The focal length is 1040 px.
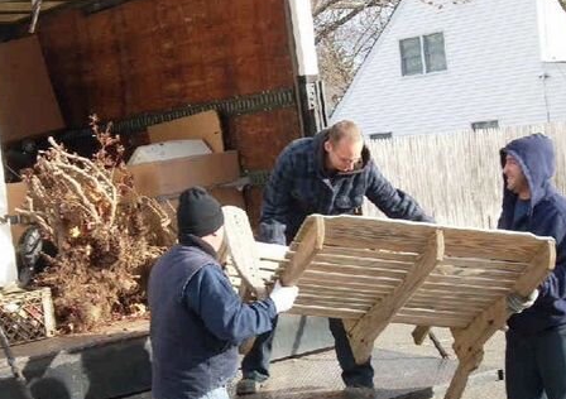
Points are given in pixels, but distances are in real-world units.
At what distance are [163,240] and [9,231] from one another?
0.98 m

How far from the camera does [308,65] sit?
6.52m

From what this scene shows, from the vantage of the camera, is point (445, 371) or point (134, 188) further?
point (134, 188)

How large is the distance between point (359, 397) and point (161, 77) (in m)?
3.55

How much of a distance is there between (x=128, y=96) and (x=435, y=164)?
12.3 metres

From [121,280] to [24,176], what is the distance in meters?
1.11

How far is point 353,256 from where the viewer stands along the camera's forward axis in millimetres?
4542

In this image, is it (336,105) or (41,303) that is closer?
(41,303)

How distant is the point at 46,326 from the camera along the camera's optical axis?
594cm

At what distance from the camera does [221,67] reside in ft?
24.2

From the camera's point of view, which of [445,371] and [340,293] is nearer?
[340,293]

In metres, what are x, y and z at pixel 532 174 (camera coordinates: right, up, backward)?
(1.14, 0.11, -4.80)

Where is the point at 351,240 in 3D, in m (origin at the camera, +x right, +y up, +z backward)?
(0.29, -0.17, -4.41)

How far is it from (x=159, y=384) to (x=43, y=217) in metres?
2.57

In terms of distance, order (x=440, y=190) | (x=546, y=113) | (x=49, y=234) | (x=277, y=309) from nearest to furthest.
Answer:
1. (x=277, y=309)
2. (x=49, y=234)
3. (x=440, y=190)
4. (x=546, y=113)

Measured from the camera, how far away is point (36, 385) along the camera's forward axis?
5.29m

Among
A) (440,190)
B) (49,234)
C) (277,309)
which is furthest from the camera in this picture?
(440,190)

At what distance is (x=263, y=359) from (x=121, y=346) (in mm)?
772

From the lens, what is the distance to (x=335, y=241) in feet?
14.3

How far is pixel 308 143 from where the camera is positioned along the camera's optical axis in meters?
5.65

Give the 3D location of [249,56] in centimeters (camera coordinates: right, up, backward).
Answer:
(-23, 98, -708)

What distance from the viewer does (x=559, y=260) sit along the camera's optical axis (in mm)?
4756

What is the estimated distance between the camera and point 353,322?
17.0 ft
